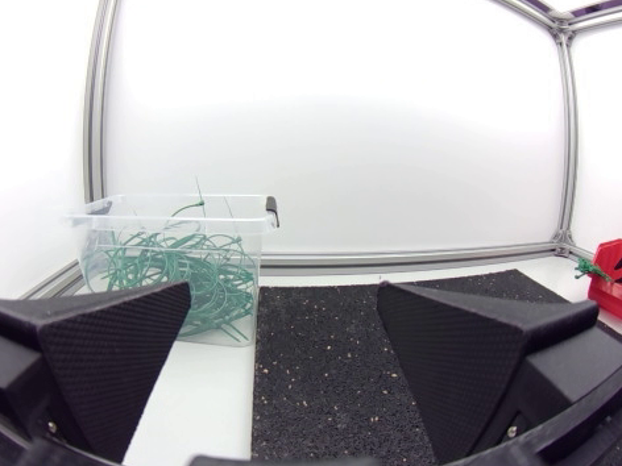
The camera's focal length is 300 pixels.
Operator: Estimate the distance from the camera to point (x=413, y=13). (Unit: inches)
Robot: 21.0
Operator: Roughly how far is point (x=451, y=158) from point (x=463, y=74) in the actual scene, in inches?
Robot: 8.6
Operator: Is point (x=178, y=163) nearer to the camera than point (x=58, y=216), or the other way round?
Robot: point (x=58, y=216)
Operator: For my depth test, please say which of point (x=150, y=300) and point (x=463, y=74) is the farther object.
Robot: point (x=463, y=74)
Operator: does point (x=282, y=192) sit further than 16 inches away from the lens
Write 1 for yes and 0 for no.
Robot: 1
Operator: Estimate the real-world distance between point (x=178, y=163) and point (x=282, y=192). (Unit: inches)
Robot: 9.0
